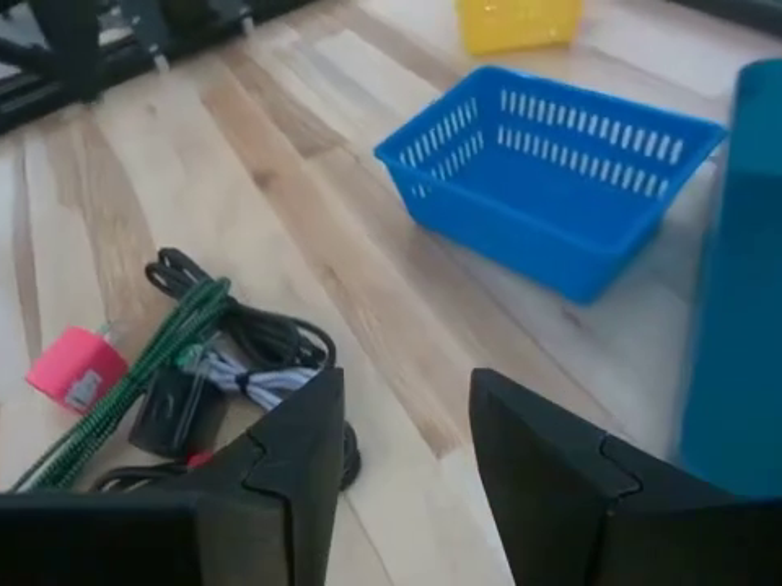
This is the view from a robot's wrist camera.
To grab the yellow basket near (507, 25), do I steer left or right? right
To line the hand up with the small blue basket near (540, 165), how far left or right, and how far up or down? 4.4 inches to the right / 0.6 inches up
How far to go forward till I'm level with the yellow basket near (507, 25)? about 16.0 inches
How much more must the gripper move forward for its fingers to be level with the small blue basket near (540, 165)? about 10.7 inches
